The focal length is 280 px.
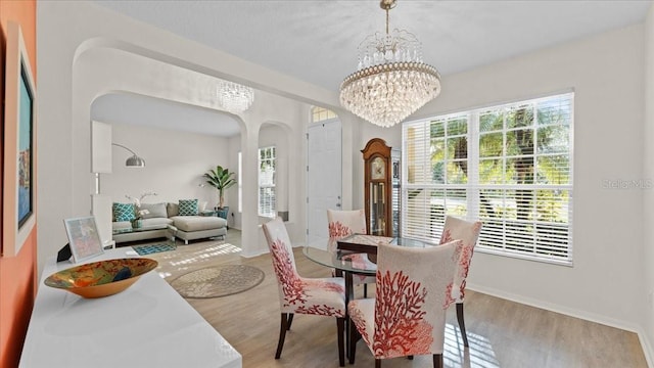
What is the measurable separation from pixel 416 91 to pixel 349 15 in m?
0.85

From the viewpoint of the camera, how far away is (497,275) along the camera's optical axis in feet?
10.4

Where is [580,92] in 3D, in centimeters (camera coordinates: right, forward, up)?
(244, 268, 88)

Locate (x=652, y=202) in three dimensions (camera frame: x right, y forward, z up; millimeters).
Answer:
(2458, 2111, -143)

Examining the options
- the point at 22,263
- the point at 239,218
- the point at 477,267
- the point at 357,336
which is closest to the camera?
the point at 22,263

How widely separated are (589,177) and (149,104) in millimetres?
6370

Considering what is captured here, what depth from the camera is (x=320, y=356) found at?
2.09 m

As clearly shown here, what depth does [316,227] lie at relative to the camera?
5215 millimetres

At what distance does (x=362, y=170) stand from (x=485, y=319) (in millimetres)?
2537

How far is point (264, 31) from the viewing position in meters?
2.47

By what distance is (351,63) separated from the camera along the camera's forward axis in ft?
10.3

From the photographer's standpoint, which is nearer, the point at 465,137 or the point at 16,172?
the point at 16,172

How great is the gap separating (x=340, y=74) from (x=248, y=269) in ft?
9.87

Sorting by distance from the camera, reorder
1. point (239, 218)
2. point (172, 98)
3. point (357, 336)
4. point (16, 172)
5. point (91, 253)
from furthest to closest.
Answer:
point (239, 218) > point (172, 98) > point (357, 336) > point (91, 253) > point (16, 172)

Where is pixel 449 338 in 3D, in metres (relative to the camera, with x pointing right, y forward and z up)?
(1.02, 2.33, -1.29)

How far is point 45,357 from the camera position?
0.79 metres

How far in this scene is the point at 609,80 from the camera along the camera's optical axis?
2.54 metres

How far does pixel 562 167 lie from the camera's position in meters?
2.83

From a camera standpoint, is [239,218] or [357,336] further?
[239,218]

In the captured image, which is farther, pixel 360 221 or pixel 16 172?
pixel 360 221

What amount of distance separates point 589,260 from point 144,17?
4505mm

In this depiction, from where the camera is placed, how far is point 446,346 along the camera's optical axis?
2236 millimetres

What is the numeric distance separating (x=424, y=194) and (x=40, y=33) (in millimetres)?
3986
